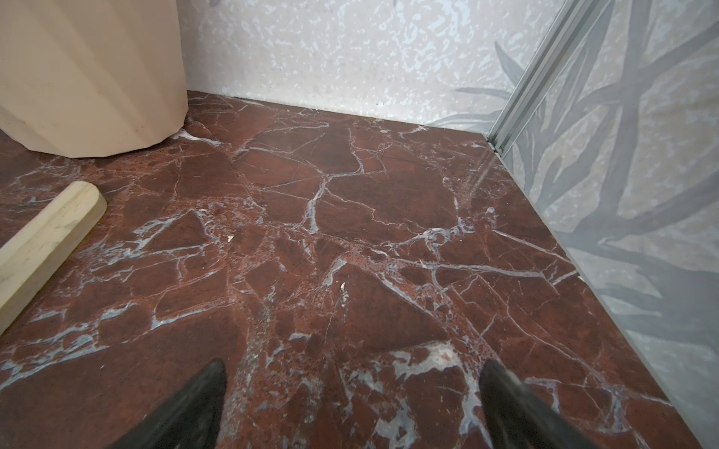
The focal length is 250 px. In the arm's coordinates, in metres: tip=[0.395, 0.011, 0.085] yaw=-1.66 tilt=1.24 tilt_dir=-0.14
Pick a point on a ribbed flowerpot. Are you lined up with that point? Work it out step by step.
Ribbed flowerpot: pixel (85, 73)
Where the gripper would land if lowered straight down: (334, 413)
Gap right in the image ≈ -0.207 m
Gap up in the image ≈ 0.179 m
Image right, in the arm's axes = (cos(yaw), sin(yaw)) = (cos(-1.66), sin(-1.66)) = (-0.089, -0.996)
Image up, in the arm's axes = (-sin(yaw), cos(yaw)) = (0.996, -0.089)
Move = gap right × image right + gap up × image up = -0.207 × (-0.089, -0.996) + 0.179 × (0.996, -0.089) = (0.197, 0.190) m
Goal = tip + move = (0.395, 0.011) + (0.197, 0.190) = (0.592, 0.201) m
Distance to move = √(0.197² + 0.190²) = 0.274 m
Lined up (within 0.02 m)? 0.274 ≥ 0.02, so no
